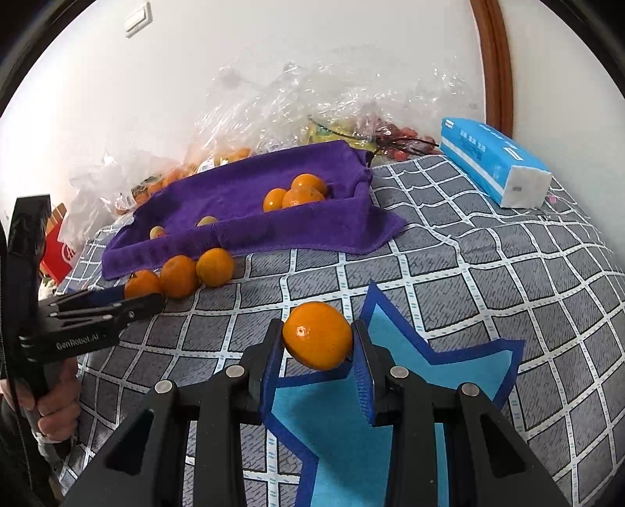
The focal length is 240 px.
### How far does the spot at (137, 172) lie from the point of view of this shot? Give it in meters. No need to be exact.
0.36 m

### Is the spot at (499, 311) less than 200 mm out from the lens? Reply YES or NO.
YES

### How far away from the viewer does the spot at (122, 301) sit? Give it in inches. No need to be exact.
5 in

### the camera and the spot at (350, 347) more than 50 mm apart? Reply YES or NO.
YES

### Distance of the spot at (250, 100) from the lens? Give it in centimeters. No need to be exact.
38 cm

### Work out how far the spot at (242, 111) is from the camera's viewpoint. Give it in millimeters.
391 mm

